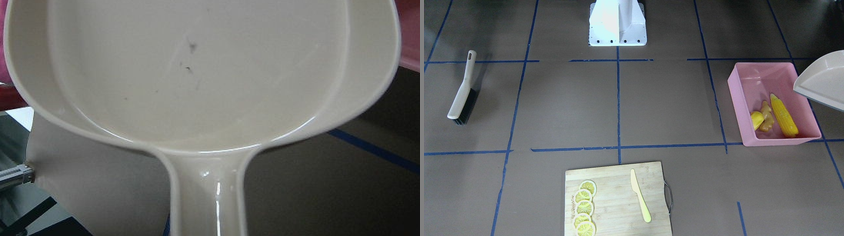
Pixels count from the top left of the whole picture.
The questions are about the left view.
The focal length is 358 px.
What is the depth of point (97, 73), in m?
0.23
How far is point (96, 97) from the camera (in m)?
0.22
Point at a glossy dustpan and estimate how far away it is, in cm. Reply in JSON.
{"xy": [197, 62], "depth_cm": 23.1}
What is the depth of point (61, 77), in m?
0.22
